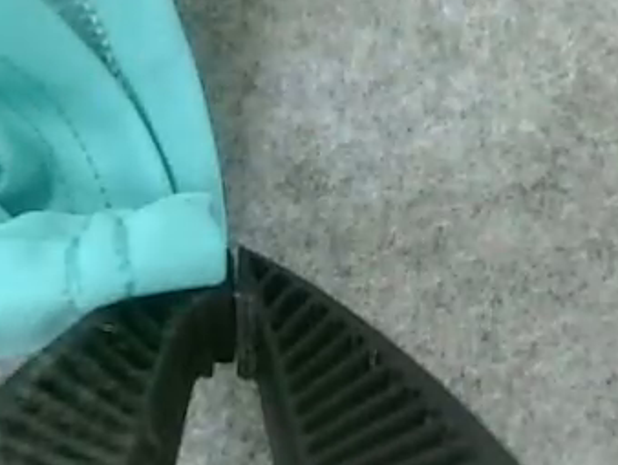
Using depth, how far is the spot at (95,315) from the spot at (368,275)? Answer: Straight line: 1.9 inches.
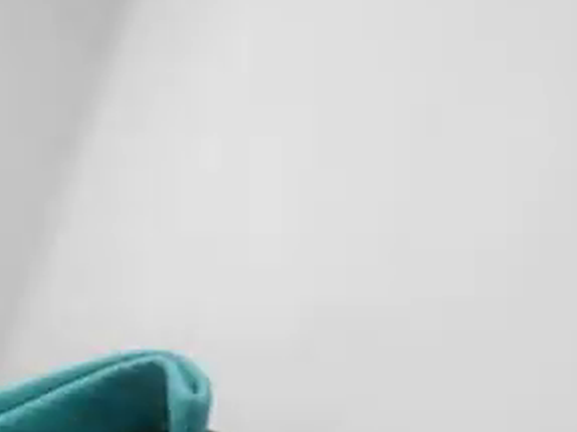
Using depth, how far is the spot at (1,83) from the spot at (226,330)? Answer: Straight line: 16.9 inches.
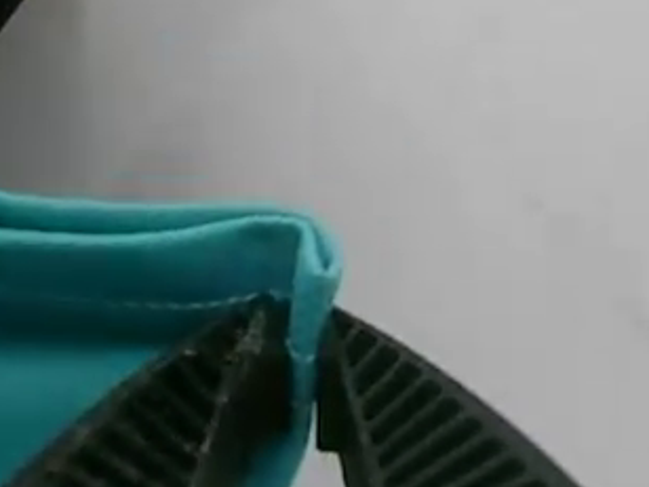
Using depth, how far is the spot at (458,426) from the spot at (567,203)? Answer: Straight line: 17.4 inches.
